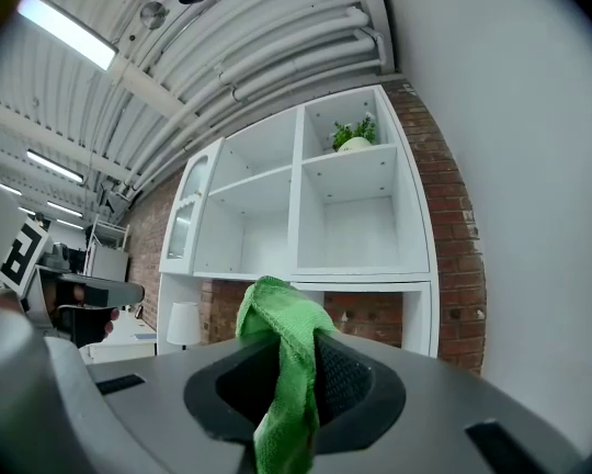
- Can you tell how far the spot at pixel (x=185, y=188) is from the camera?
- I'd estimate 73.2 centimetres.
- Which is farther away in this picture, the spot at pixel (x=399, y=267) or the spot at pixel (x=395, y=354)?
- I'd go with the spot at pixel (x=399, y=267).
- What depth would a depth sensor at the camera report for the spot at pixel (x=287, y=222)?
- Approximately 71.4 centimetres.
- I'd like to know the distance between the spot at pixel (x=185, y=188) and the spot at pixel (x=368, y=122).
- 82.9 centimetres
